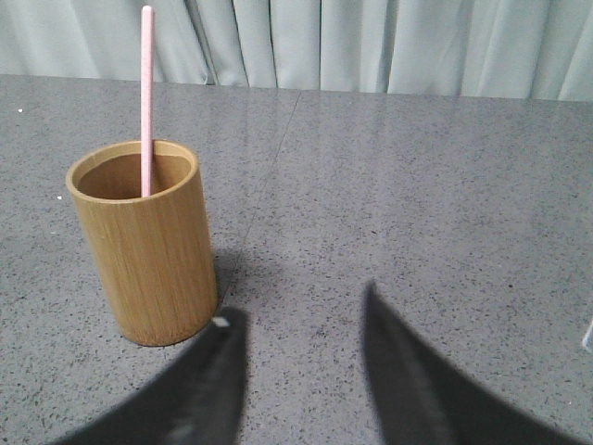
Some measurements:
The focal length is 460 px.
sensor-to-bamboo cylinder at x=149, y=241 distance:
0.284 metres
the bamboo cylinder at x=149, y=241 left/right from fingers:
Left by 0.094 metres
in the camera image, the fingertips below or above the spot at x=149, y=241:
Below
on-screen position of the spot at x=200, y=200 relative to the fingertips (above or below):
Above
